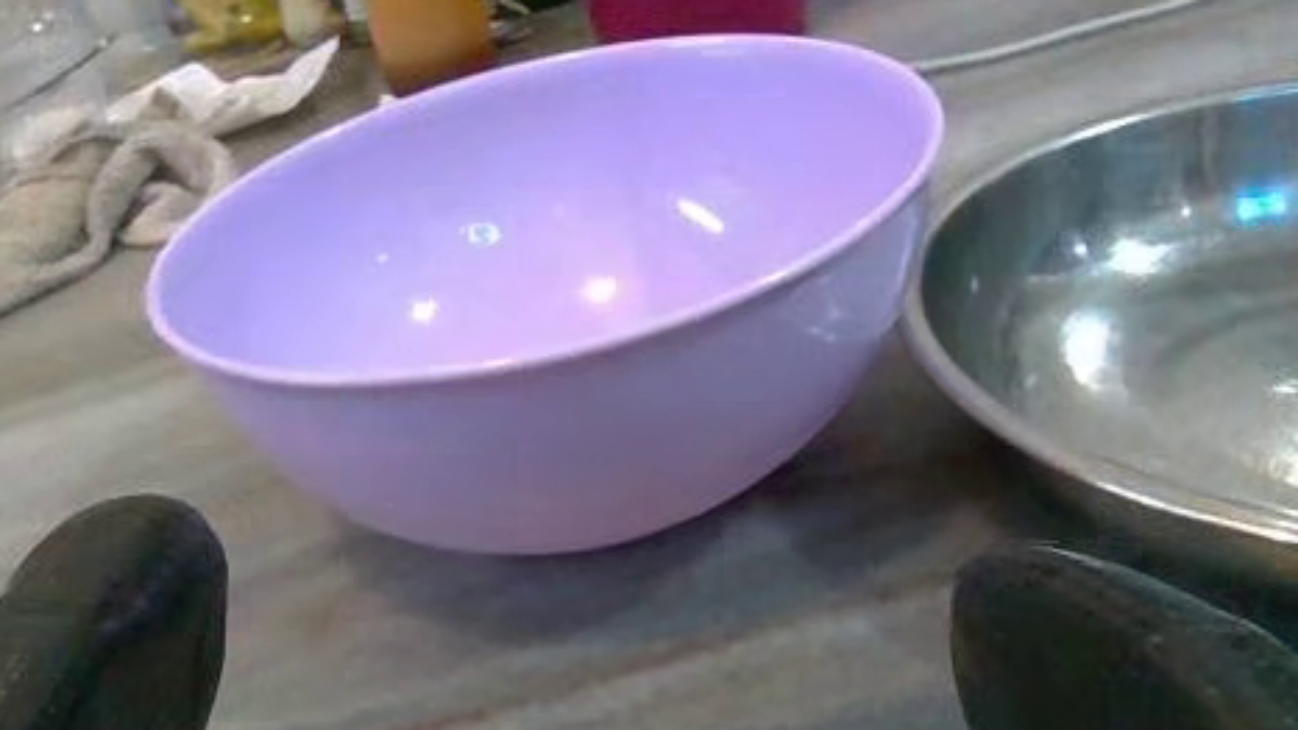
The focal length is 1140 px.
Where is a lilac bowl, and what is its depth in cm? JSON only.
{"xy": [538, 305], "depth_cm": 26.1}
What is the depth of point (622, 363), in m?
0.15
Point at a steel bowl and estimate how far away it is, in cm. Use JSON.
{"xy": [1165, 302], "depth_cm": 22.4}
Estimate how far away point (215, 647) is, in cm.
10.0
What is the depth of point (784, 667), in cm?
18.7
